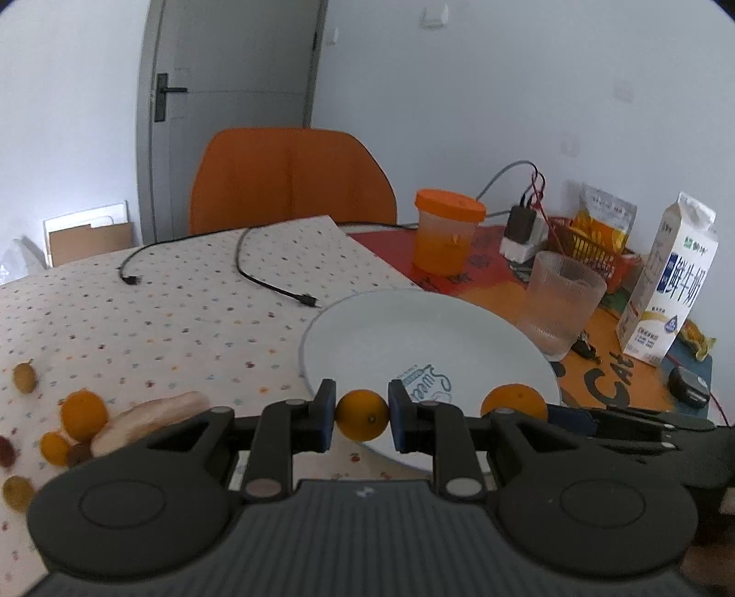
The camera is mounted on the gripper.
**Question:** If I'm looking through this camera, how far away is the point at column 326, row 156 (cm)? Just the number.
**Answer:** 72.8

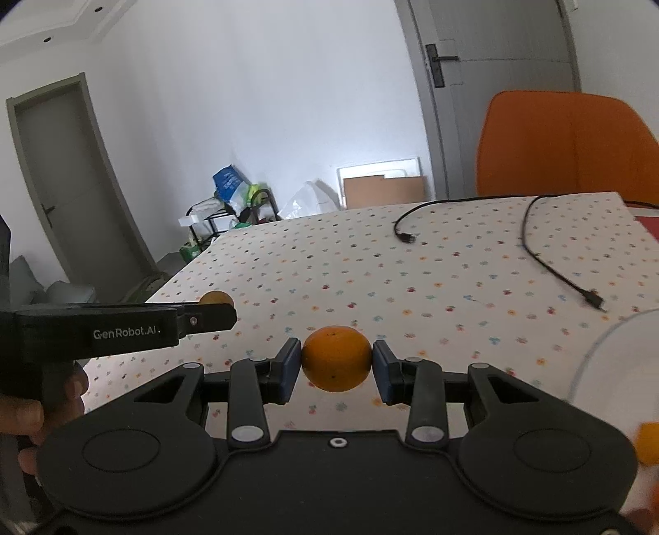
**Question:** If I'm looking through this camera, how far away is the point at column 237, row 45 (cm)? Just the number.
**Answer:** 136.0

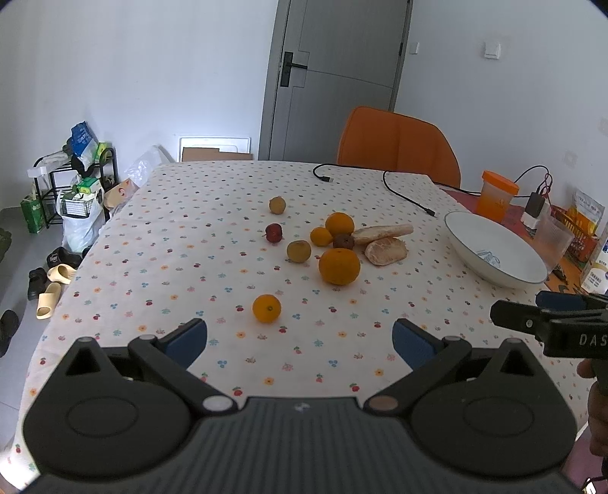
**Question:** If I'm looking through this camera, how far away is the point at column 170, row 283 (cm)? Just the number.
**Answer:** 26.1

